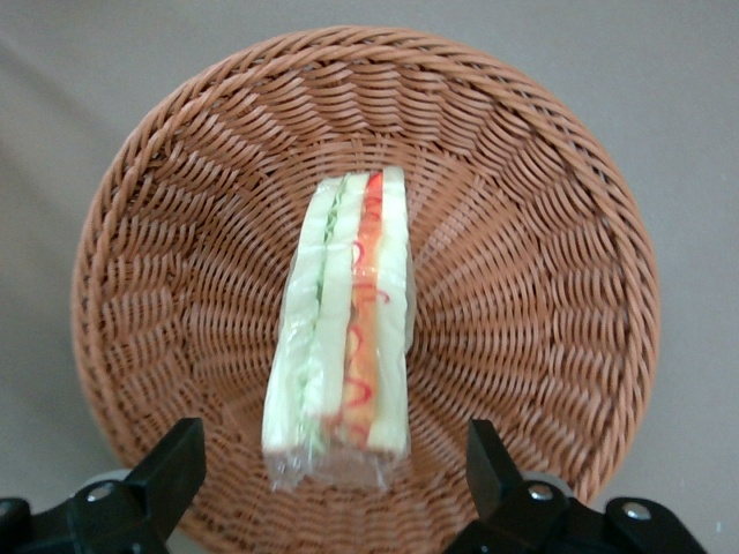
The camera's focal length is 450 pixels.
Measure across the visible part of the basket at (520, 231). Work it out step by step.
True size ≈ 28.7 cm
Edges: (73, 290), (658, 290)
Size in the image = 658 − 73 = 585 px
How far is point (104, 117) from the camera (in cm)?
26.9
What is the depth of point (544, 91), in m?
0.20
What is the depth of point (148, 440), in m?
0.25
